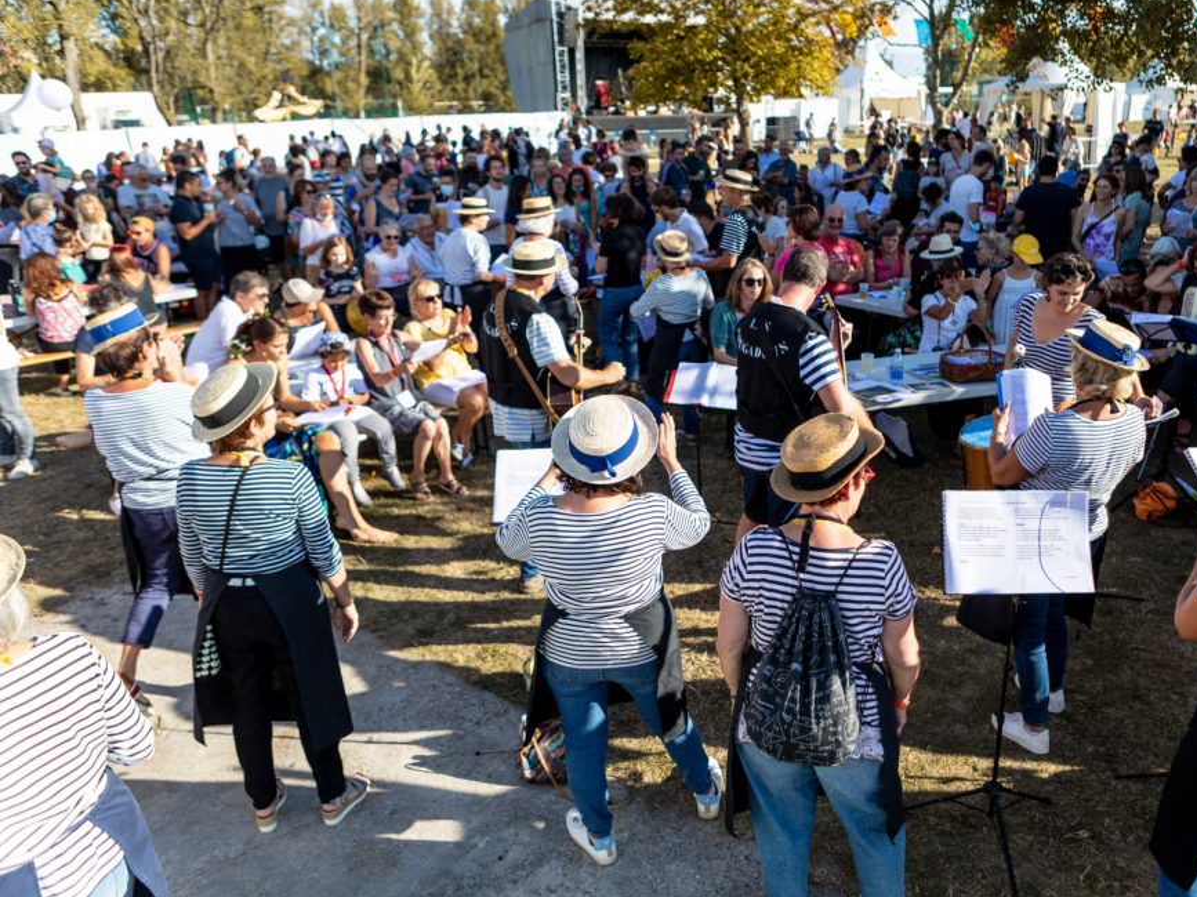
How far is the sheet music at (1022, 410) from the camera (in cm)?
419.5
